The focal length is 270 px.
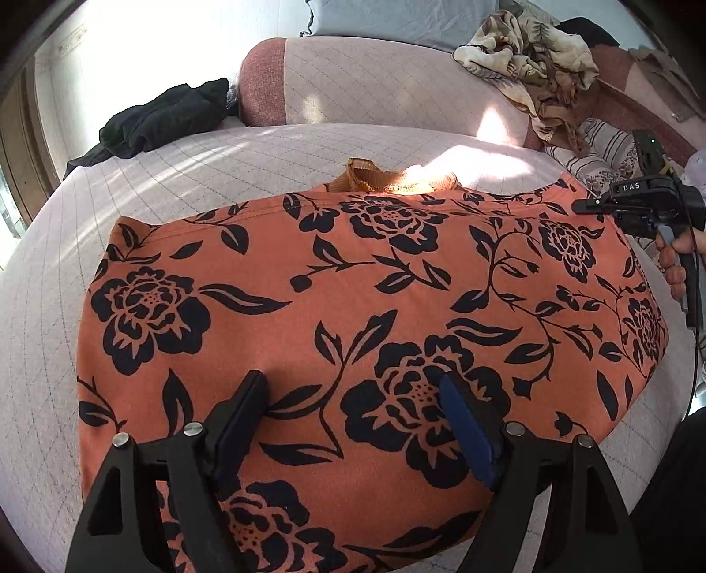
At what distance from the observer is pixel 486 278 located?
6.27 inches

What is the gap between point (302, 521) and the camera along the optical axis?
73 millimetres

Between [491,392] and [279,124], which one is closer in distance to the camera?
[491,392]

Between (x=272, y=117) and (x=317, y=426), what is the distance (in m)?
0.56

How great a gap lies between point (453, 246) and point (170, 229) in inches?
8.08

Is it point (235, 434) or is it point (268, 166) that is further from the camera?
point (268, 166)

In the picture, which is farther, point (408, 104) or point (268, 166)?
point (408, 104)

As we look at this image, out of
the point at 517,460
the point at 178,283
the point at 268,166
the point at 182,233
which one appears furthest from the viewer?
the point at 268,166

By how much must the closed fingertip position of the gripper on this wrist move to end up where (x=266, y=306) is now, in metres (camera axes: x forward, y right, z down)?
(0.002, -0.043, -0.033)

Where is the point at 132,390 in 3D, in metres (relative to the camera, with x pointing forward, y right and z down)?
(0.092, -0.104, 0.042)

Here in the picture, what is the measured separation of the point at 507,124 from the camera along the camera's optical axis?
1.642 feet

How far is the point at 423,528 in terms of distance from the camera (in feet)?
0.23

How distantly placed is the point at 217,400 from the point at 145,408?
38 millimetres

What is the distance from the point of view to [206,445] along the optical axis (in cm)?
6.4

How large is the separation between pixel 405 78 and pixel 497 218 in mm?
461

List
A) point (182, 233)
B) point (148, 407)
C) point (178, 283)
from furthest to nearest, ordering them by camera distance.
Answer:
point (182, 233) → point (178, 283) → point (148, 407)

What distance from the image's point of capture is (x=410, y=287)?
150 millimetres

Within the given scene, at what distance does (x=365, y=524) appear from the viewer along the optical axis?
73 millimetres

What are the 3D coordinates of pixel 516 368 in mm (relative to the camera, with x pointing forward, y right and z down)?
(115, 83, 33)

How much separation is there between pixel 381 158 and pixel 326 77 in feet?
0.93

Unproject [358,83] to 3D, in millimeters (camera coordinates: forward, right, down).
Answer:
(418, 13, -445)

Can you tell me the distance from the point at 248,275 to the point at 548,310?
0.19 metres

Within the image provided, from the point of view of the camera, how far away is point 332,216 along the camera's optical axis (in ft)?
0.60

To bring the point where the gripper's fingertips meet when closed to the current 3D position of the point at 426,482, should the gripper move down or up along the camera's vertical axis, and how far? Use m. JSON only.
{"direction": "down", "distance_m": 0.033}

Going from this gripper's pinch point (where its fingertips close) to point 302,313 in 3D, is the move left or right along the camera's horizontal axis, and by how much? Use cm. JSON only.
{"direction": "left", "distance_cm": 2.4}

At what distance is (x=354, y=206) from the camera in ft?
0.63

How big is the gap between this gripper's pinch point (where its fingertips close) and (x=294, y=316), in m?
0.04
